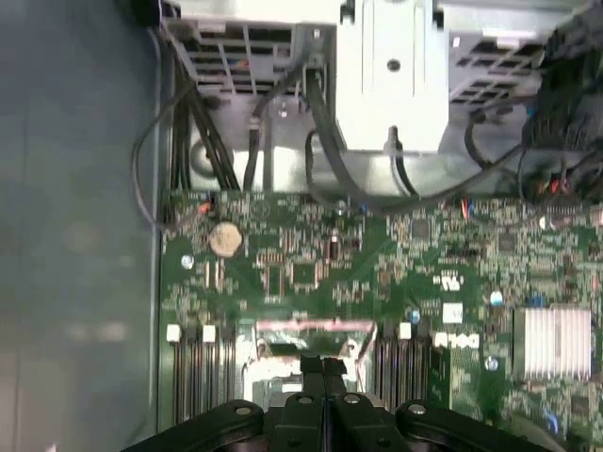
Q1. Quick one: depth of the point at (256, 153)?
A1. 24.9 cm

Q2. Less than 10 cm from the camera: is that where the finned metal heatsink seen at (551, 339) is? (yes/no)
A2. No

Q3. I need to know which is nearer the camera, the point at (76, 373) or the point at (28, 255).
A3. The point at (28, 255)

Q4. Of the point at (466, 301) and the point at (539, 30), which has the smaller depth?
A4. The point at (539, 30)

